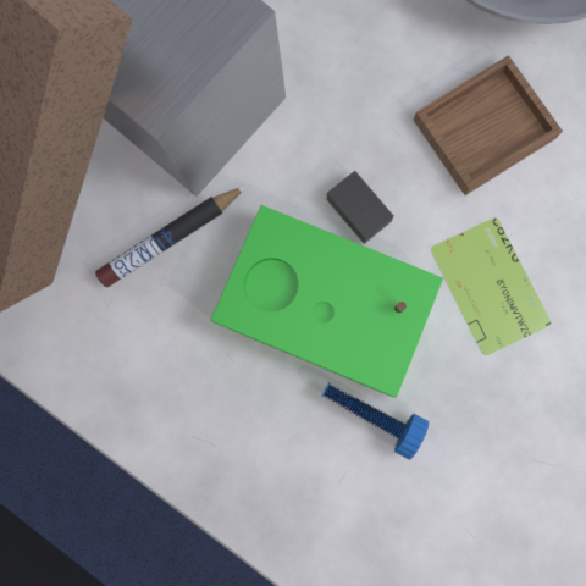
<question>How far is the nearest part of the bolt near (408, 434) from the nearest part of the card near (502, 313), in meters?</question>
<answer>About 0.062 m.</answer>
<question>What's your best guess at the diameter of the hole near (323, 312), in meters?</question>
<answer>About 0.014 m.</answer>
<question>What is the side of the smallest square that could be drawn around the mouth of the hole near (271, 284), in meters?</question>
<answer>About 0.036 m.</answer>
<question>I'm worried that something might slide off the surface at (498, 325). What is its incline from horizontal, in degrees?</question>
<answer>About 0°.</answer>
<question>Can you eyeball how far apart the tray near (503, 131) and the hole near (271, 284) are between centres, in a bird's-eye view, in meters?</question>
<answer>About 0.194 m.</answer>
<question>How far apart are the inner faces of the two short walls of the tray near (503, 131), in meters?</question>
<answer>About 0.069 m.</answer>
